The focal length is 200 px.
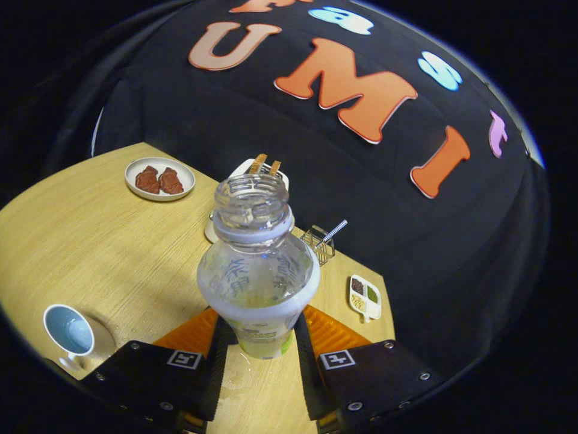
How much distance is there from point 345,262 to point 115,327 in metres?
0.663

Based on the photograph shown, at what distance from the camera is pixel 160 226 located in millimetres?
350

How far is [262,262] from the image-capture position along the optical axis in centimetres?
8.1

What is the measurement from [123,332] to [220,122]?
2.168ft

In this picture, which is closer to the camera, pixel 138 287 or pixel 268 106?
pixel 138 287

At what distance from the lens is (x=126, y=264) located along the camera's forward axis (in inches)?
9.39

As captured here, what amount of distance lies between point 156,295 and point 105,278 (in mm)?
95

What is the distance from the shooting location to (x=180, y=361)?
0.052m

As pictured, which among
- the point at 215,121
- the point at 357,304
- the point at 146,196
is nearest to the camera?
the point at 146,196

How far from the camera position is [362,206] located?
23.44 inches

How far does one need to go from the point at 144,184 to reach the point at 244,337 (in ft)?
1.551

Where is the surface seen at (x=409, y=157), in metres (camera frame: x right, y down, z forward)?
(0.367, -0.204, 0.487)

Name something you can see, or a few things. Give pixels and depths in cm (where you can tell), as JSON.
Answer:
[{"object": "worktop", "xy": [114, 241], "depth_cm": 25.3}, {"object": "bottle", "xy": [259, 274], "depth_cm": 8.0}, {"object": "cup", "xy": [70, 330]}]

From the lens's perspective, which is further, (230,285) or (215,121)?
(215,121)

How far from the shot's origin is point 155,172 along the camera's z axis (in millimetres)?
453

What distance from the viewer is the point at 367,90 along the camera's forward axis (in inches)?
15.99

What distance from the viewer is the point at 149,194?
0.372 metres

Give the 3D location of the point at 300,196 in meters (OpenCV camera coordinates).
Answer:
(0.038, -0.075, 0.617)
